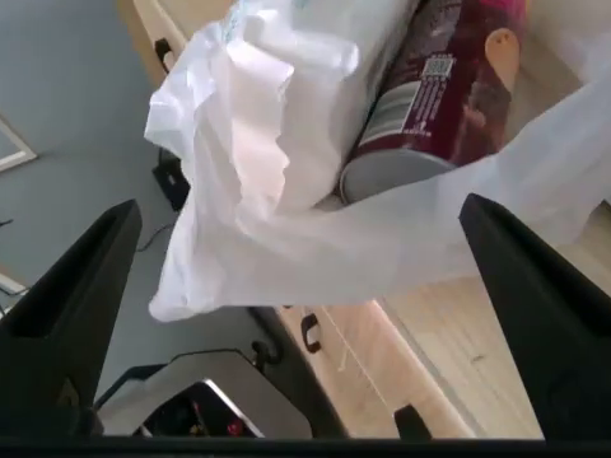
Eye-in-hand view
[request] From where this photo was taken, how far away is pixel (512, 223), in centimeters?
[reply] 10.7
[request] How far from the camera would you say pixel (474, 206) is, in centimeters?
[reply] 11.7
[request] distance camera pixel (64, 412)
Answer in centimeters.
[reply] 5.8
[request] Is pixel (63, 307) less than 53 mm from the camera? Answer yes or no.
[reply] no
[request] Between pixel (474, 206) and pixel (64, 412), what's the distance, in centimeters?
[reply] 10.5
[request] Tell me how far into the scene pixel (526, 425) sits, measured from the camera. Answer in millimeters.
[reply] 191
